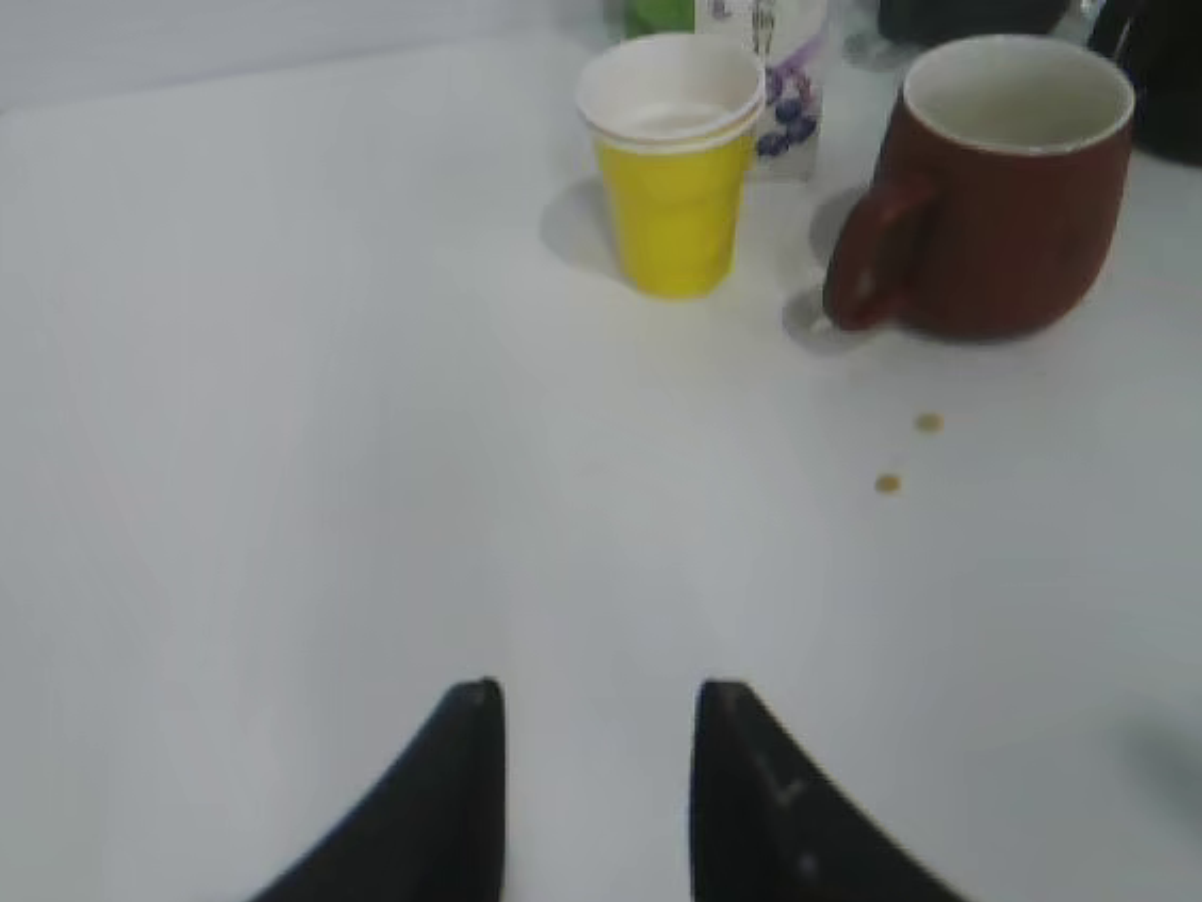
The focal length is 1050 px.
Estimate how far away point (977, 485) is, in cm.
36.3
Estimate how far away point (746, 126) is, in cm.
38.5
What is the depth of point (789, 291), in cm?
44.1
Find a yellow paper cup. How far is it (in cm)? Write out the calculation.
Position in the image: (670, 105)
Edges: (596, 151), (741, 175)
Size in pixels = sqrt((741 - 596)^2 + (175 - 151)^2) = 147 px
Real size ≈ 5.6 cm
Distance from the camera = focal length * real size / size in pixels = 1050 * 5.6 / 147 = 40.0 cm
